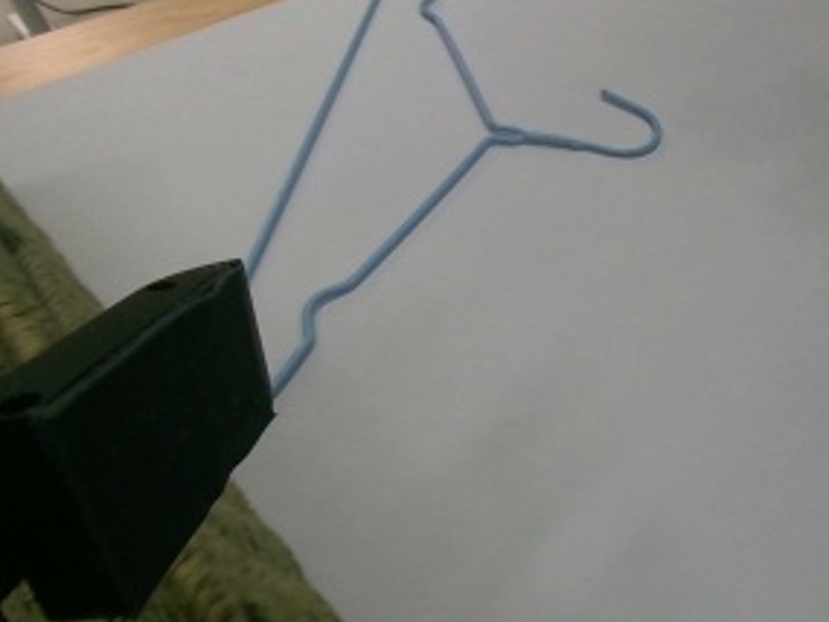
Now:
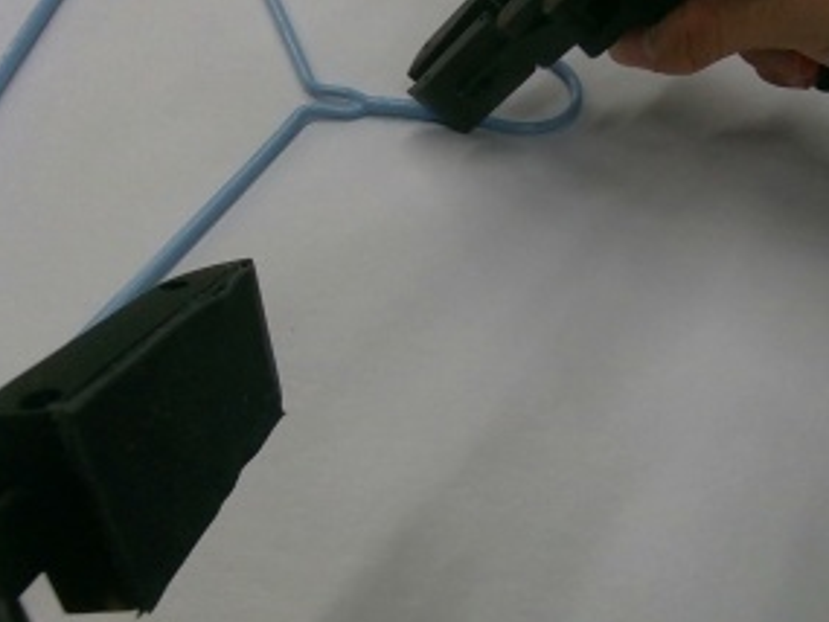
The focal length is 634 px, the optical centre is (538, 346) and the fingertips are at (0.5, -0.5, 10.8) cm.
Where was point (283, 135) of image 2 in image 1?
[475, 154]
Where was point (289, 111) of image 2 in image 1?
[477, 142]
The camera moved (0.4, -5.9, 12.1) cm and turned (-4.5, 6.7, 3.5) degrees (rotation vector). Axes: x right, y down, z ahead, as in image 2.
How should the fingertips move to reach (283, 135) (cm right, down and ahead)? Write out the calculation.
In image 1: (475, 154)
Lens distortion: small
Without the rotation = (475, 154) rotated by (4.5, -6.7, -3.5) degrees = (382, 100)
Shift in x = 382 − 283 = 99 px
Pixels from centre = 382 − 538 = -156 px
Depth = (focal length × move right − pixels from centre × move ahead) / shift = (634 × 0.4 − (-156) × 12.1) / 99 = (253.6 − (-1887.6)) / 99 = 2141.2 / 99 = 21.6 cm
Right of the camera ≈ -8.8 cm
Down from the camera ≈ -7.3 cm
From the fingertips = (right, down, depth) − fingertips = (-8.8, -7.3, 21.6) − (0.5, -0.5, 10.8) = (-9.3, -6.8, 10.8) cm
Between the fingers? no
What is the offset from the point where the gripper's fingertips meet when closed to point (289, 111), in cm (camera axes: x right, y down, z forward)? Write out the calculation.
In image 1: (477, 142)
Lens distortion: small
Without the rotation = (477, 142) rotated by (4.5, -6.7, -3.5) degrees = (383, 87)
Shift in x = 383 − 289 = 94 px
Pixels from centre = 383 − 538 = -155 px
Depth = (focal length × move right − pixels from centre × move ahead) / shift = (634 × 0.4 − (-155) × 12.1) / 94 = (253.6 − (-1875.5)) / 94 = 2129.1 / 94 = 22.6 cm
Right of the camera = (x − centre x) × depth / focal length = (289 − 538) × 22.6 / 634 = -8.9 cm
Down from the camera = (y − centre y) × depth / focal length = (111 − 346) × 22.6 / 634 = -8.4 cm
From the fingertips = (right, down, depth) − fingertips = (-8.9, -8.4, 22.6) − (0.5, -0.5, 10.8) = (-9.4, -7.9, 11.8) cm
Between the fingers? no
